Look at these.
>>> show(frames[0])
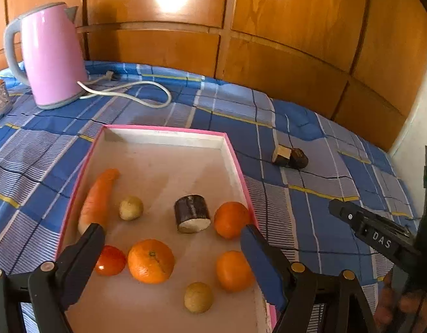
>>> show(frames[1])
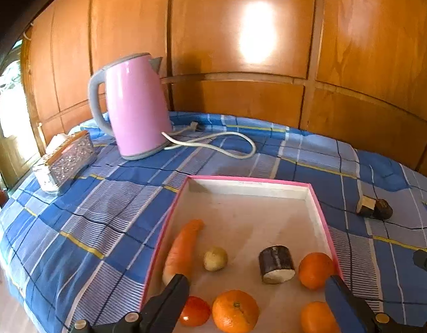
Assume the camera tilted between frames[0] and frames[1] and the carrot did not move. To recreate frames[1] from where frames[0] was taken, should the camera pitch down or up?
Up
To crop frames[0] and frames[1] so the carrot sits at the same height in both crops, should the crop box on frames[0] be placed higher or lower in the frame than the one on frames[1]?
Higher
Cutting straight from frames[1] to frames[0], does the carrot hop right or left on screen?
Left
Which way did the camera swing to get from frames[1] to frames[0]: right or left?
Right
